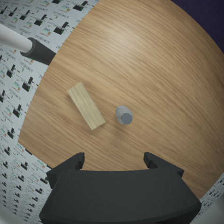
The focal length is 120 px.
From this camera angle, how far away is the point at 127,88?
1.376 ft

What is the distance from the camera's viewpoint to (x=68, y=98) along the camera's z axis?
1.368ft

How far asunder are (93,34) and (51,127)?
40.8 cm

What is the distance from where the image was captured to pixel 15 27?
3.176ft

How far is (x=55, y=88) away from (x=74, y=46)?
0.18 metres

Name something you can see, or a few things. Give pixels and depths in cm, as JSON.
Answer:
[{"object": "bottle", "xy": [123, 113], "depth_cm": 33.1}, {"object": "block", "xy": [86, 105], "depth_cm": 39.2}]

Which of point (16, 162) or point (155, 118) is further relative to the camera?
point (16, 162)

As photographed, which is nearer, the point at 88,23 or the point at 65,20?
the point at 88,23

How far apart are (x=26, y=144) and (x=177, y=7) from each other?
1008 mm

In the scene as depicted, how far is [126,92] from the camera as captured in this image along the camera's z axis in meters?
0.42

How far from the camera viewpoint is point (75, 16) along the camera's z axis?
102.3cm

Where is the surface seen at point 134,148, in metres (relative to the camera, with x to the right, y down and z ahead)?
(0.093, 0.148, 0.463)

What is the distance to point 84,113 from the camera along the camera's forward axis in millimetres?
396

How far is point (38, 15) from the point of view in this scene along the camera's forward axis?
0.97 m

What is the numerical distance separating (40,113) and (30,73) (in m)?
1.08

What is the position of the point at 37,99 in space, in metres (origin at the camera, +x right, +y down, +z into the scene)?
(-0.303, -0.053, 0.411)

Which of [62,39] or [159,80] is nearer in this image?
[159,80]

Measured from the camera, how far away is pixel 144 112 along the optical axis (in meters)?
0.44
